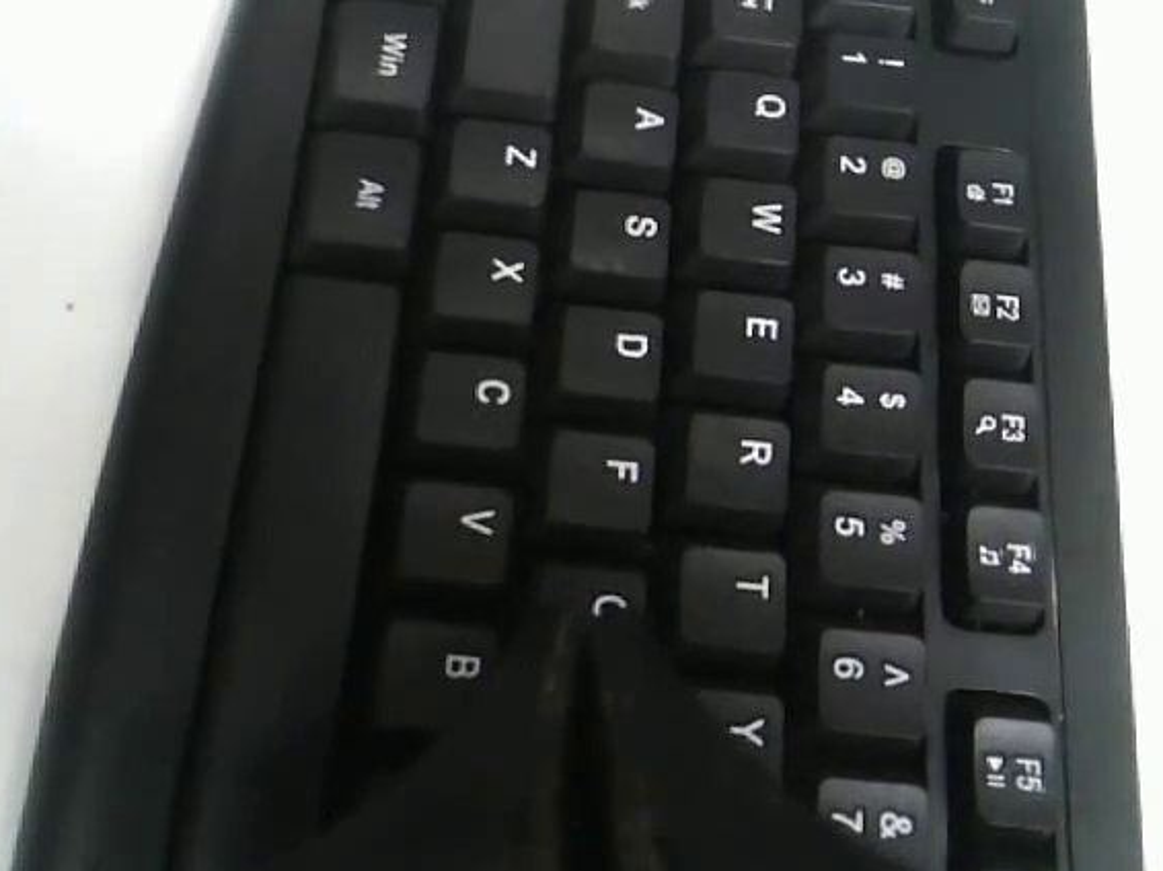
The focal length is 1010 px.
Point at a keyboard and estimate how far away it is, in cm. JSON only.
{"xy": [685, 313], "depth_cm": 14.8}
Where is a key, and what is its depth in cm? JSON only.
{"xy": [360, 179], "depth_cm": 14.9}
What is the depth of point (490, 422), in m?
0.140
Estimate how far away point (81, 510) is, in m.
0.150
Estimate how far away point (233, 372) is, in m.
0.142
